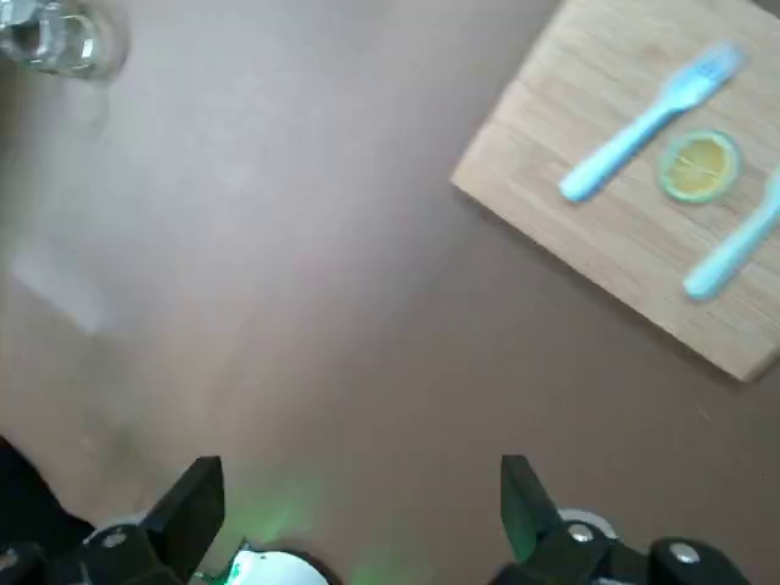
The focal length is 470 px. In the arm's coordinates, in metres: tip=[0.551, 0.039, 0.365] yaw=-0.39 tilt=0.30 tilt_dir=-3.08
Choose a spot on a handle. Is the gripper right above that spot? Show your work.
Handle: at (591, 173)
Where the gripper would land: (475, 266)
Offset right in the image ≈ 0.103 m
Offset up in the image ≈ 0.093 m
Image right, in the arm's axes = (cos(yaw), sin(yaw)) = (cos(-0.39), sin(-0.39)) = (0.925, -0.380)
Image up, in the arm's axes = (-sin(yaw), cos(yaw)) = (0.380, 0.925)
Move = offset right · image right + offset up · image up = 0.103 · (0.925, -0.380) + 0.093 · (0.380, 0.925) = (0.131, 0.047) m
Goal = tip + move = (0.551, 0.039) + (0.131, 0.047) = (0.682, 0.086) m
Length of the move = √(0.131² + 0.047²) = 0.139 m
Lined up (within 0.02 m)? 0.139 ≥ 0.02, so no
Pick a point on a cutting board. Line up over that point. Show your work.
Cutting board: at (605, 55)
Where the gripper would land: (475, 266)
Offset right in the image ≈ 0.106 m
Offset up in the image ≈ 0.193 m
Image right, in the arm's axes = (cos(yaw), sin(yaw)) = (cos(-0.39), sin(-0.39)) = (0.925, -0.380)
Image up, in the arm's axes = (-sin(yaw), cos(yaw)) = (0.380, 0.925)
Move = offset right · image right + offset up · image up = 0.106 · (0.925, -0.380) + 0.193 · (0.380, 0.925) = (0.171, 0.138) m
Goal = tip + move = (0.551, 0.039) + (0.171, 0.138) = (0.722, 0.177) m
Length of the move = √(0.171² + 0.138²) = 0.220 m
Lined up already (within 0.02 m)? 0.220 ≥ 0.02, so no
